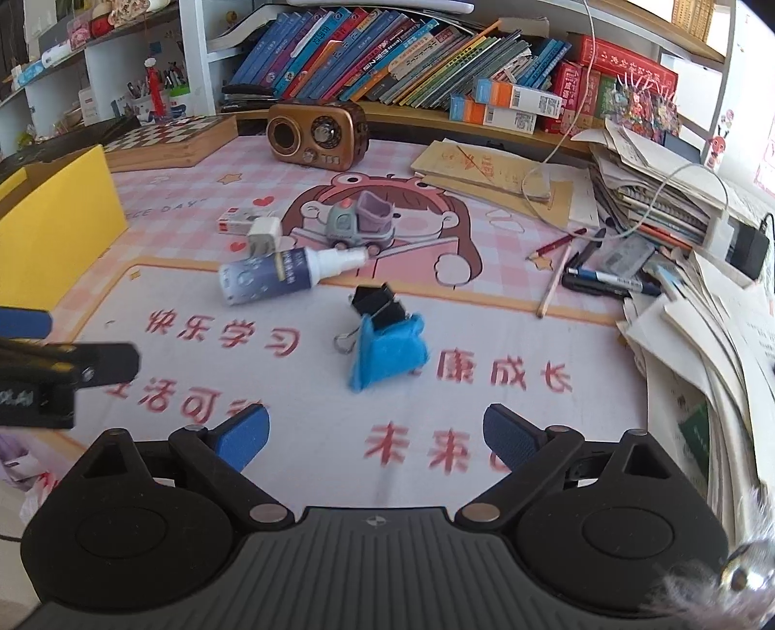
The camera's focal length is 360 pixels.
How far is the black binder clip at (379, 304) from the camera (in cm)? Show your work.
Real size ≈ 2.5 cm
Endpoints: (363, 316), (394, 294)
Size in the image = √((394 − 363)² + (316 − 294)²) = 38 px
Distance from the camera = focal length × real size ÷ size in the image = 360 × 2.5 ÷ 38 = 23.7 cm
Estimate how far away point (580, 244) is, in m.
0.348
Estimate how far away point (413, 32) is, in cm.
45.8
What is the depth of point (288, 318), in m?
0.267
